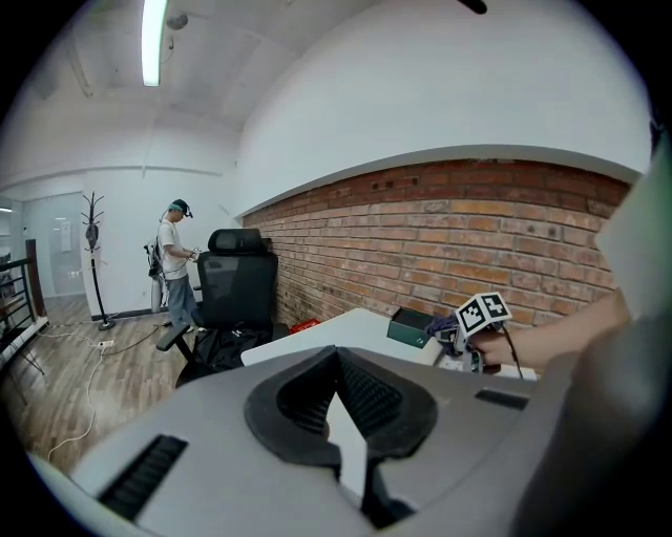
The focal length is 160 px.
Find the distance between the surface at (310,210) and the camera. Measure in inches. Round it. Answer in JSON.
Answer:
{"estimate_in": 43}
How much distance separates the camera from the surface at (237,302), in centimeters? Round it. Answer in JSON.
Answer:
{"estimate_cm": 89}
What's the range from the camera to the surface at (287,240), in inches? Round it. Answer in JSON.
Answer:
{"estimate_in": 53}
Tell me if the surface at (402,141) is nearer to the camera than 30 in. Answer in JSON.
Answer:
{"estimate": true}
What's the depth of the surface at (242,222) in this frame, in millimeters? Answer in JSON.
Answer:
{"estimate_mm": 2462}
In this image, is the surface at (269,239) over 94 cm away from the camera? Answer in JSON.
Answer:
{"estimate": true}
